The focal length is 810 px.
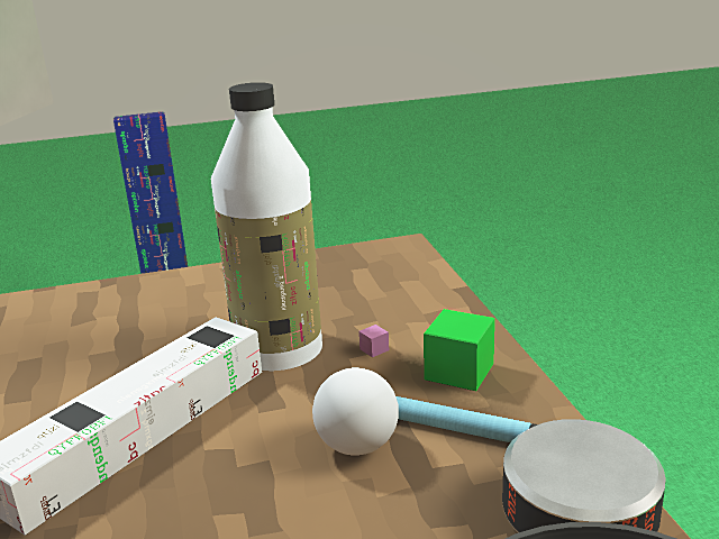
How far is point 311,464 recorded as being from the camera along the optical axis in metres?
0.501

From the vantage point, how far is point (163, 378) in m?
0.532

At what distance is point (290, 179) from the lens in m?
0.552

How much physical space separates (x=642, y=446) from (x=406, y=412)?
0.495 ft

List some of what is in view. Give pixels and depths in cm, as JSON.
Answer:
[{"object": "block", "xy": [458, 349], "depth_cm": 55.7}, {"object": "box", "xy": [120, 420], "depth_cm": 49.6}, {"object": "can", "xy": [581, 477], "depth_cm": 42.5}, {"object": "bottle", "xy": [267, 233], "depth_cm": 55.7}]

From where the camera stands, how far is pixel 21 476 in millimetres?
447

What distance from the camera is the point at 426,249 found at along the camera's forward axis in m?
0.793

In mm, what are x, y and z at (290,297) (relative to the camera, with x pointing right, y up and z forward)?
(-50, -20, 582)

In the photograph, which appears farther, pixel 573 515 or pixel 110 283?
pixel 110 283

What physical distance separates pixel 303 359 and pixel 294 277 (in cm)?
6.9

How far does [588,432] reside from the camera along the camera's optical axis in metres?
0.460

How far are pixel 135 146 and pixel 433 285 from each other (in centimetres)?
136.9

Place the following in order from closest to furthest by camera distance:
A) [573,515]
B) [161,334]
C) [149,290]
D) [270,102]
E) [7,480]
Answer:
1. [573,515]
2. [7,480]
3. [270,102]
4. [161,334]
5. [149,290]

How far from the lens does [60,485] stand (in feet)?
1.537

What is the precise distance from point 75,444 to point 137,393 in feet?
0.183

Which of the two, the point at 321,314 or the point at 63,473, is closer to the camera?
the point at 63,473

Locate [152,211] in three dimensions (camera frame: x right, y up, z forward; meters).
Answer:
(-0.511, 0.143, 1.986)

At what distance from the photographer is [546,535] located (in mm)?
365
